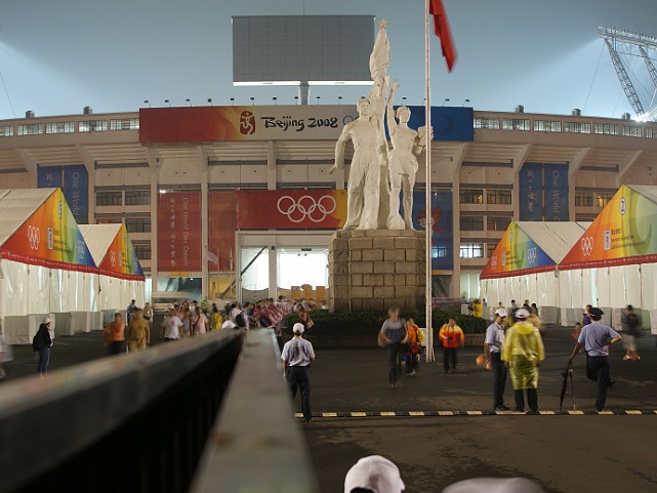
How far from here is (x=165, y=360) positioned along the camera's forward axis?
2.35 meters

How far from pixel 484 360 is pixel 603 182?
63.3 metres

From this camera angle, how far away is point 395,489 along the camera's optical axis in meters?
2.08

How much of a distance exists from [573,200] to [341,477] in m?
66.1

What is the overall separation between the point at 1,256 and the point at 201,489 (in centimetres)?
2254

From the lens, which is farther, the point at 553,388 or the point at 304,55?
the point at 304,55

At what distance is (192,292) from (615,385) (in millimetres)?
52829

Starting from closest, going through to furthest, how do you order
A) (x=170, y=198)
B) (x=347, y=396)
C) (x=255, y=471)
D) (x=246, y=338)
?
(x=255, y=471) → (x=246, y=338) → (x=347, y=396) → (x=170, y=198)

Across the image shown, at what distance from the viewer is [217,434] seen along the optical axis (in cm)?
140

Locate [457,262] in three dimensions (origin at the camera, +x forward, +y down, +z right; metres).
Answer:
(66.90, 1.40, 10.99)

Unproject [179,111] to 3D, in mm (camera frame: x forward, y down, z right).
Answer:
(62029, -10843, -11909)

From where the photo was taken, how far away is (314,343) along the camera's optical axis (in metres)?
24.3

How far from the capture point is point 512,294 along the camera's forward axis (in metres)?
42.8

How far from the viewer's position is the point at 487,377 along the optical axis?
16.9 m

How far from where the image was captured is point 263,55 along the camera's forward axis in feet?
225

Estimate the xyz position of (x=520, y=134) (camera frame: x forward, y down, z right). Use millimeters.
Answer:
(66499, -9443, 16176)

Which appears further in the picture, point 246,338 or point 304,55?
point 304,55

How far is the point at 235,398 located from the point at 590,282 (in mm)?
31587

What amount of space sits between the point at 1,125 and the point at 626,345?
6218 centimetres

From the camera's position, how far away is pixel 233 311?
86.4 feet

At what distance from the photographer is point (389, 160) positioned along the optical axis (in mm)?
25851

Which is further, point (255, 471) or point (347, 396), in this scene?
point (347, 396)

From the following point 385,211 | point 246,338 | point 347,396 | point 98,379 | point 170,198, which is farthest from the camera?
point 170,198
